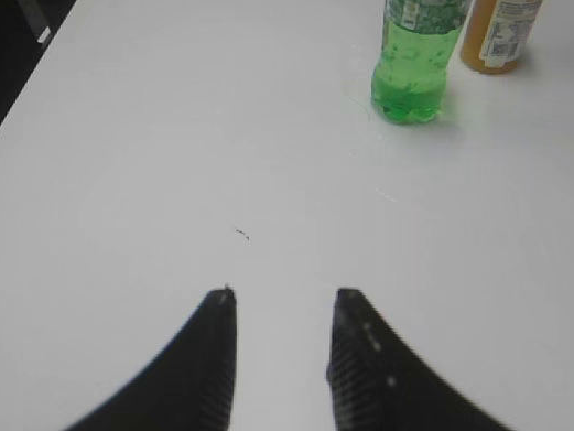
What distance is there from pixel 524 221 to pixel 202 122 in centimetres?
27.2

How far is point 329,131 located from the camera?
0.463 meters

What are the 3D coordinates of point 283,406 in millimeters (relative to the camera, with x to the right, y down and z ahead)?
(-2, 114, 333)

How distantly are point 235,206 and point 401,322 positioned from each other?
0.149 metres

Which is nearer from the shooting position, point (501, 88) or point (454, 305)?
point (454, 305)

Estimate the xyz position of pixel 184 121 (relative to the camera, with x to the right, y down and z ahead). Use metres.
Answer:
(-0.091, -0.083, 0.473)

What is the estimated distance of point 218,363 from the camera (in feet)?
0.308

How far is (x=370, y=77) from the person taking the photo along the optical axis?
19.81 inches

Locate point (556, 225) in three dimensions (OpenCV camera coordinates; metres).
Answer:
(0.197, 0.007, 0.405)

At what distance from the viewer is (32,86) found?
0.502 m

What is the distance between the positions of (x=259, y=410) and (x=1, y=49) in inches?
21.89

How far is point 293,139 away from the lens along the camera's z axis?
18.06 inches

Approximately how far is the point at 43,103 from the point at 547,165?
17.23 inches

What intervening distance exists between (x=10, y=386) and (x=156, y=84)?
285mm

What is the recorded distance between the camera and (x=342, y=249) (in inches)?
15.54

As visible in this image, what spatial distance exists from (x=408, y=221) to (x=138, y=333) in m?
0.208

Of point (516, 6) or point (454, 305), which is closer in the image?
point (454, 305)

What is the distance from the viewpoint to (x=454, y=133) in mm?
459

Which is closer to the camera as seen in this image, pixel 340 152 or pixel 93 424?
pixel 93 424

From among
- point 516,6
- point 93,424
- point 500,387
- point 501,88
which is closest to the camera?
point 93,424

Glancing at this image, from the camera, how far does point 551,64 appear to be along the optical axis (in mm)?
510

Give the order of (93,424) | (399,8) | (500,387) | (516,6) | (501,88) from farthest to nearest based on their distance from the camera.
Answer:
1. (501,88)
2. (516,6)
3. (399,8)
4. (500,387)
5. (93,424)

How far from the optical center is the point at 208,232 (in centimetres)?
40.5
